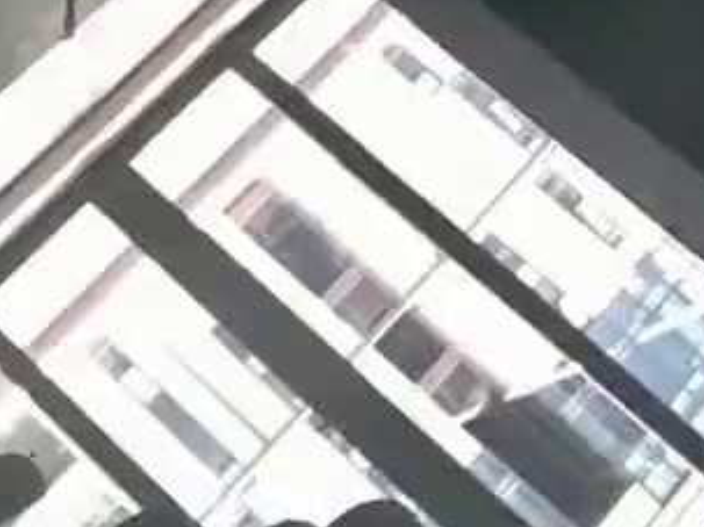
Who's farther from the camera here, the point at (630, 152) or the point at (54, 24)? the point at (54, 24)
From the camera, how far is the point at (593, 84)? 0.372 meters
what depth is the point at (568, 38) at 0.376 meters
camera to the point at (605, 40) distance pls 0.377 meters
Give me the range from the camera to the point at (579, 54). 0.375 meters
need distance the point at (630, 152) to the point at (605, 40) 0.040 meters
